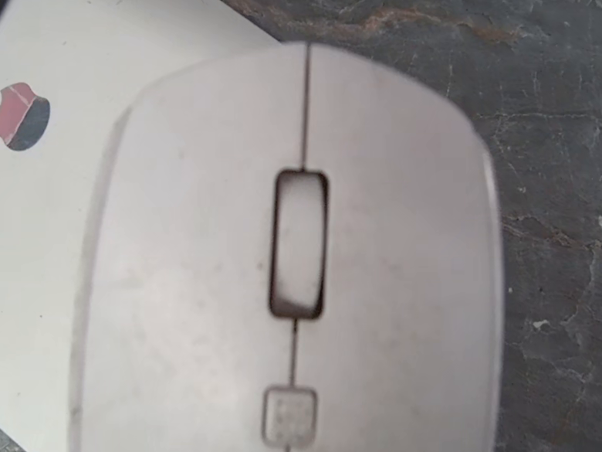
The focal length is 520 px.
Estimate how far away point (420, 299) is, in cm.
7.1
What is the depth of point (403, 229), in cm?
7.2
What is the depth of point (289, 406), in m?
0.068
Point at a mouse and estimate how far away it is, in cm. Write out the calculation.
Position in the image: (291, 325)
Endpoints: (72, 367), (498, 394)
Size in the image = √((498 - 72)² + (394 - 367)²) = 427 px
Real size ≈ 5.8 cm
Distance = focal length × real size / size in the image = 520 × 5.8 / 427 = 7.1 cm
